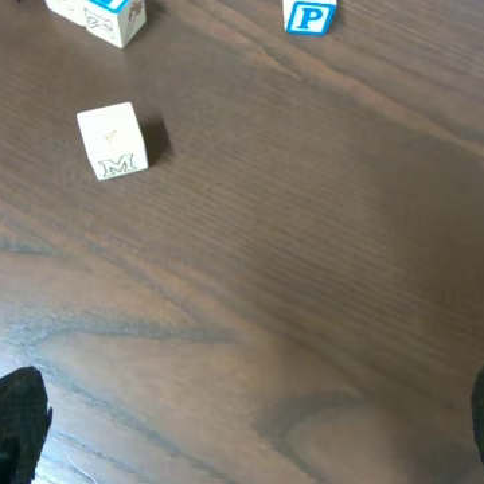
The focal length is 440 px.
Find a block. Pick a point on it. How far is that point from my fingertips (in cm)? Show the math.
Where the fingertips would meet: at (251, 400), depth ~ 9.5 cm
Block: at (109, 125), depth ~ 23.9 cm
Forward = object depth - fingertip depth = 23.9 - 9.5 = 14.4 cm
Right of the fingertips ~ -7.8 cm
Down from the fingertips ~ -9.8 cm
Distance = sqrt(forward**2 + right**2 + down**2) = sqrt(14.4**2 + (-7.8)**2 + (-9.8)**2) = 19.1 cm
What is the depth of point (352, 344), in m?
0.252
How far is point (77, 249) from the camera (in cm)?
24.6
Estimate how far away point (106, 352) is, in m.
0.233
